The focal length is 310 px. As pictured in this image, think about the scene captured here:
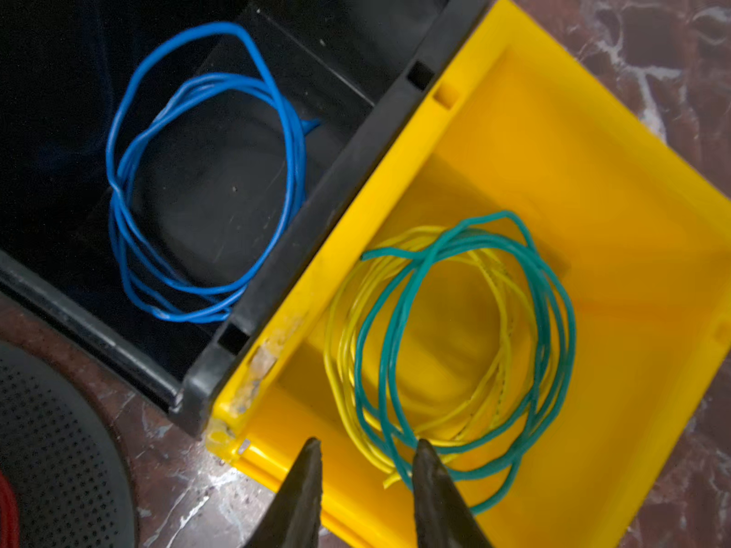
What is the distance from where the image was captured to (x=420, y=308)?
165mm

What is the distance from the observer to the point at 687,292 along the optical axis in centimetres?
10.9

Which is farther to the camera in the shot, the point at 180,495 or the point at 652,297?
the point at 180,495

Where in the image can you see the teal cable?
[558, 308]

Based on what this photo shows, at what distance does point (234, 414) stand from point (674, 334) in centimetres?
14.4

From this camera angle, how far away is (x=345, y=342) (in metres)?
0.128

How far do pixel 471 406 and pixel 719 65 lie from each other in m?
0.243

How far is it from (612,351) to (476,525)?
9.6cm

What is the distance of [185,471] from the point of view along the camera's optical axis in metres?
0.158

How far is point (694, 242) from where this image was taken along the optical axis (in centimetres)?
10.9

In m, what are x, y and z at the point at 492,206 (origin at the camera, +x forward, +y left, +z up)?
(0.166, -0.068, 0.034)

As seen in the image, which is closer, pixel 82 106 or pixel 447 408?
pixel 82 106

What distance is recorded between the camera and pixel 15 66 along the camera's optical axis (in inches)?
3.84

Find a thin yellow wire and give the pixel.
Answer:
(337, 341)

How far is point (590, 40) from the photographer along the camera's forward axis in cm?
18.3

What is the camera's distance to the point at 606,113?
0.097 m

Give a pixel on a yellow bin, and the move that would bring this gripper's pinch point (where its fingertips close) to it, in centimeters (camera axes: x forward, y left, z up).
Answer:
(648, 190), offset (1.2, -9.8, 7.8)

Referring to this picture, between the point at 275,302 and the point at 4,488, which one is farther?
the point at 4,488

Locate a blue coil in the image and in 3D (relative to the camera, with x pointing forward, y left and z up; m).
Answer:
(291, 156), at (0.105, 0.025, 0.037)

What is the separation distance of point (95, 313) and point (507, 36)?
0.550 feet

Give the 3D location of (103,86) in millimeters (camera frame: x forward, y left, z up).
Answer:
(123, 105, 70)
